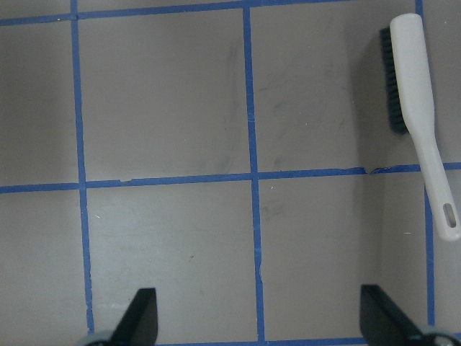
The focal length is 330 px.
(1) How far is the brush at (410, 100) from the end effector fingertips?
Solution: Roughly 35.2 centimeters.
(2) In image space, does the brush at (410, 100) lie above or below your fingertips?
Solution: Above.
